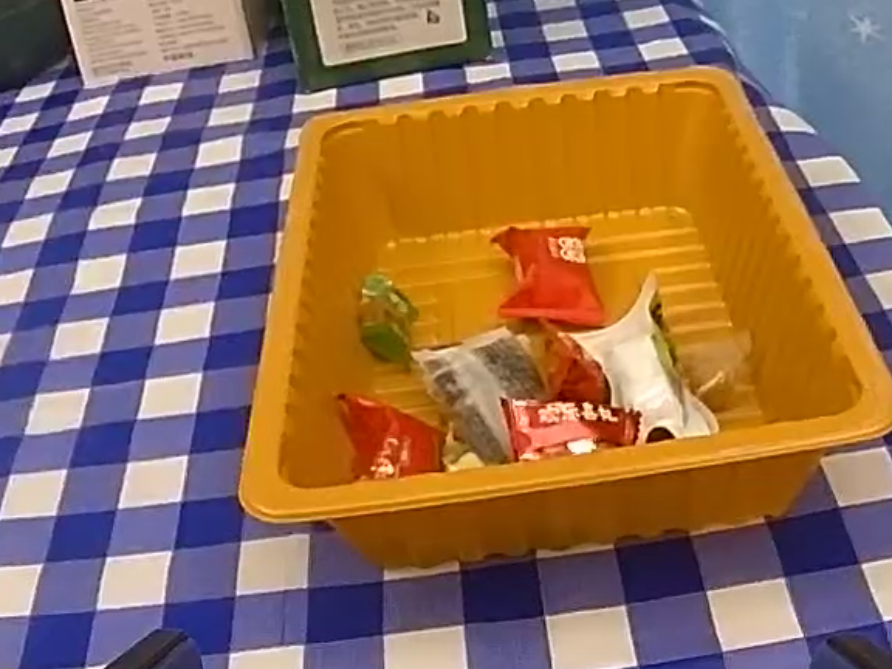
Let's figure out how wide the orange tray located at x=341, y=494 is. Answer in inches. 8.4 in.
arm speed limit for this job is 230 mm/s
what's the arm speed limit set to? 230 mm/s
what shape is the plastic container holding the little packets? it's roughly square with rounded corners.
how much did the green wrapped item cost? i can't tell its price from the photo.
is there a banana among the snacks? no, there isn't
